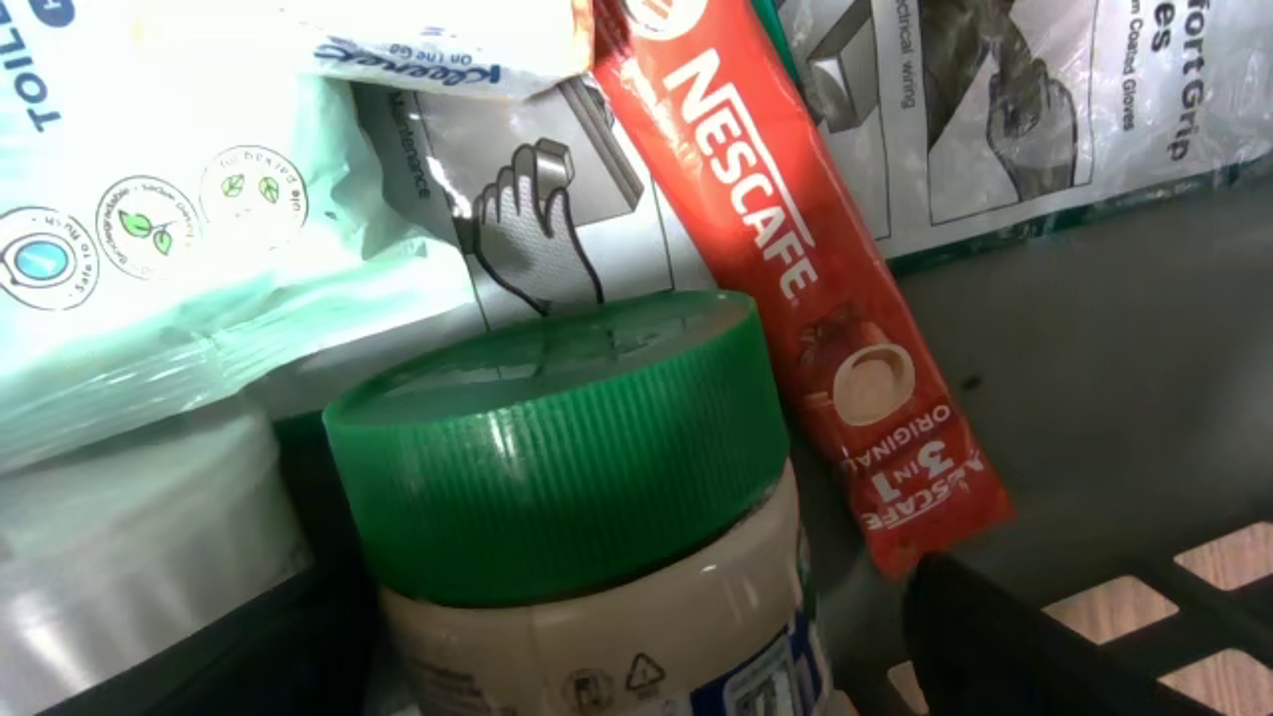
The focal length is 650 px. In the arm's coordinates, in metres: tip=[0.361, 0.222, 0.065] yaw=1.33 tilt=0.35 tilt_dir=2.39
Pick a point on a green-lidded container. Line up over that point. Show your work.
Green-lidded container: pixel (563, 448)
Going straight down, the gripper lands at: (634, 587)
Gap right in the image ≈ -0.012 m
Gap up in the image ≈ 0.027 m
Image right, in the arm's axes = (cos(yaw), sin(yaw)) = (cos(1.33), sin(1.33)) = (0.238, 0.971)
Image up, in the arm's axes = (-sin(yaw), cos(yaw)) = (-0.971, 0.238)
Move = gap right * image right + gap up * image up = -0.012 * (0.238, 0.971) + 0.027 * (-0.971, 0.238) = (-0.029, -0.005) m
Goal = tip + move = (0.361, 0.222) + (-0.029, -0.005) = (0.332, 0.217) m
Distance to move = sqrt((-0.029)^2 + (-0.005)^2) = 0.029 m
Already lined up (within 0.02 m)? 0.029 >= 0.02, so no
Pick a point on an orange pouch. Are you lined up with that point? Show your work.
Orange pouch: pixel (709, 108)
Going straight down, the gripper lands at: (634, 587)
Gap right in the image ≈ 0.016 m
Gap up in the image ≈ 0.074 m
Image right, in the arm's axes = (cos(yaw), sin(yaw)) = (cos(1.33), sin(1.33)) = (0.238, 0.971)
Image up, in the arm's axes = (-sin(yaw), cos(yaw)) = (-0.971, 0.238)
Move = gap right * image right + gap up * image up = 0.016 * (0.238, 0.971) + 0.074 * (-0.971, 0.238) = (-0.068, 0.033) m
Goal = tip + move = (0.361, 0.222) + (-0.068, 0.033) = (0.293, 0.255) m
Distance to move = sqrt((-0.068)^2 + 0.033^2) = 0.076 m
Lined up (within 0.02 m)? 0.076 >= 0.02, so no
